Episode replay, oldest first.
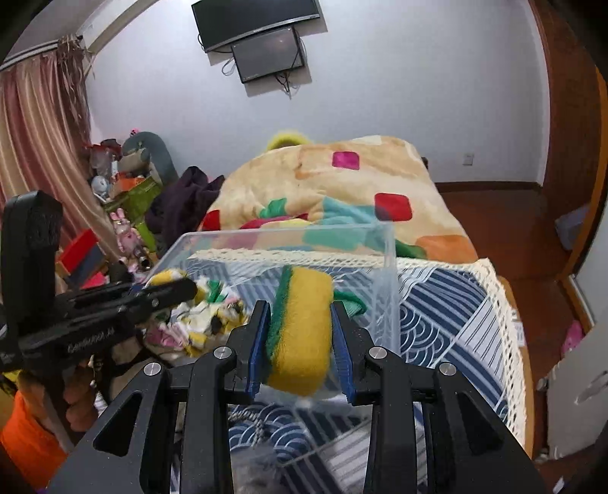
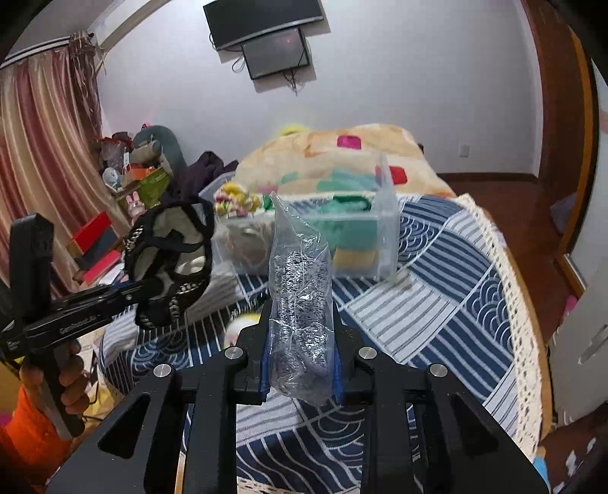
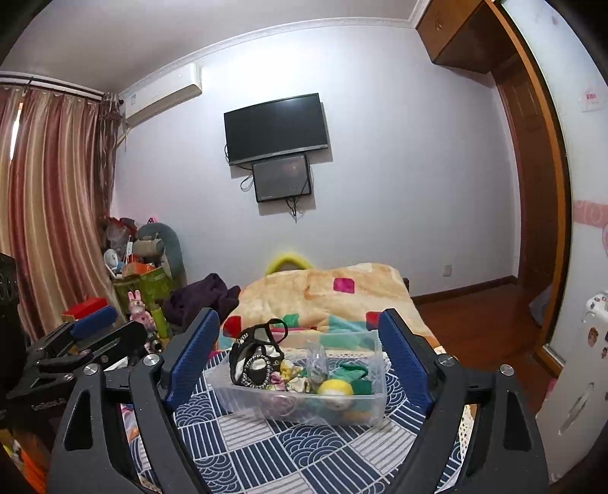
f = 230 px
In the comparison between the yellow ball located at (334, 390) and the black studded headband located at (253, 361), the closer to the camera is the yellow ball.
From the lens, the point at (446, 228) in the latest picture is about 1566 mm away.
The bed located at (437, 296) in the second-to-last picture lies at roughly 177 mm from the camera.
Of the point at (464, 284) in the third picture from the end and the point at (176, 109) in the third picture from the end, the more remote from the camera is the point at (176, 109) in the third picture from the end.
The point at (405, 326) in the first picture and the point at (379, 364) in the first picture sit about 151 mm from each other.
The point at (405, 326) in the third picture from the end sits 197 mm from the camera.
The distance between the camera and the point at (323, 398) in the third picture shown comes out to 249 mm.
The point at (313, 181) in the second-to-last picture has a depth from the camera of 471 mm.
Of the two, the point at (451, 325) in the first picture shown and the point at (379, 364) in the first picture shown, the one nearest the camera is the point at (379, 364) in the first picture shown.
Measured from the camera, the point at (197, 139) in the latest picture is 1629 mm away.
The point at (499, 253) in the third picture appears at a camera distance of 1540 mm.
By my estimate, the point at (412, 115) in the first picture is 1160 mm from the camera.
